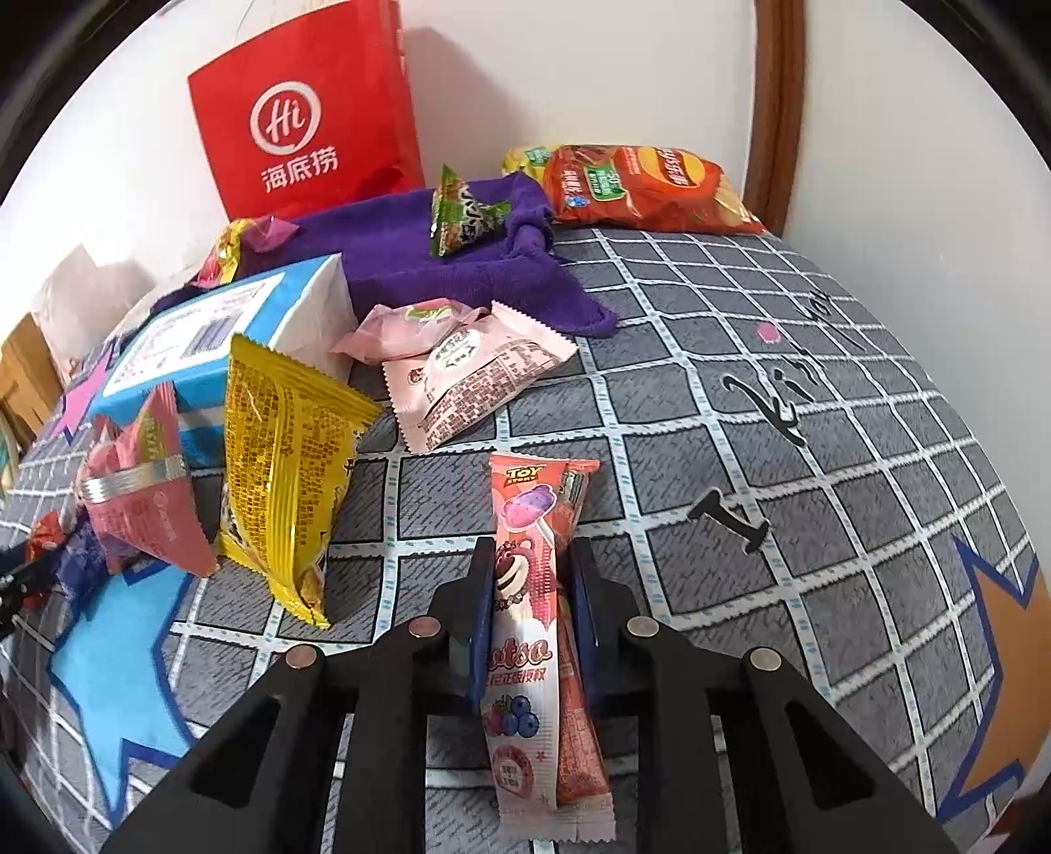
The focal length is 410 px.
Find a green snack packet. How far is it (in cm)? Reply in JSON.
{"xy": [461, 221], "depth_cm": 25.7}
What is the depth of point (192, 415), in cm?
12.6
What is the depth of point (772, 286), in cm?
24.3
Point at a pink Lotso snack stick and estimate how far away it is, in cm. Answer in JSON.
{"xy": [552, 787], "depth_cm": 6.4}
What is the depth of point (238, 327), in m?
0.127
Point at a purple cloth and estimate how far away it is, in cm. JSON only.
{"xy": [381, 235], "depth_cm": 31.2}
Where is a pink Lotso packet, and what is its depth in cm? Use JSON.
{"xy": [447, 389], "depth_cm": 15.9}
